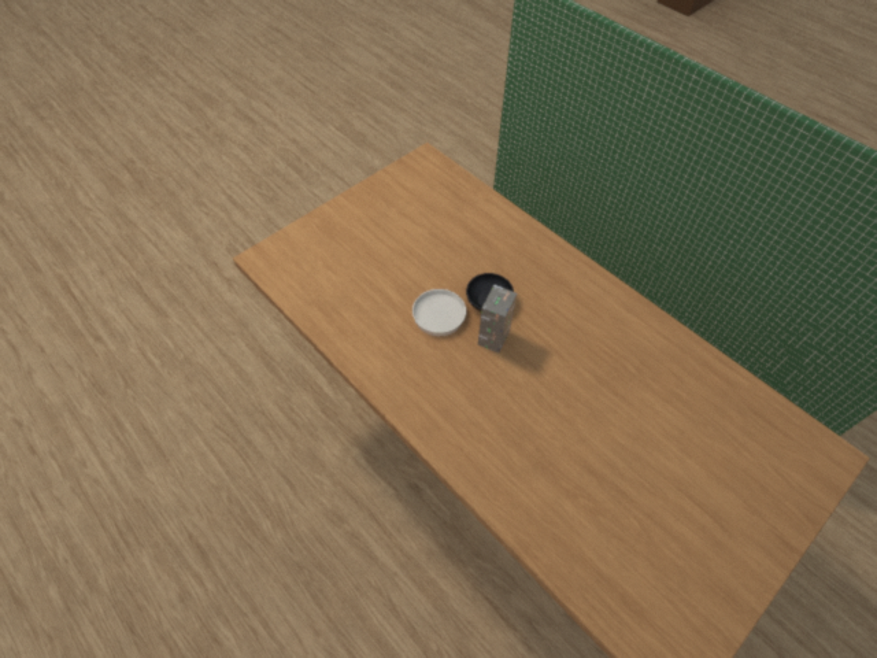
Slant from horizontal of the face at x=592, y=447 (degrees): 0°
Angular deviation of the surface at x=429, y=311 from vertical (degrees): 90°
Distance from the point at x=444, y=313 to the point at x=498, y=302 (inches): 6.1 inches
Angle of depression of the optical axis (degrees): 56°
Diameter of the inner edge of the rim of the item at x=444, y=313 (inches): 3.9 inches
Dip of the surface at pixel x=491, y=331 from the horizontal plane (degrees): 90°
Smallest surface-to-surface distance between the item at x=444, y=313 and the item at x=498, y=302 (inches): 1.7 inches
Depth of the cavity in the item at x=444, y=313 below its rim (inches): 0.5 inches
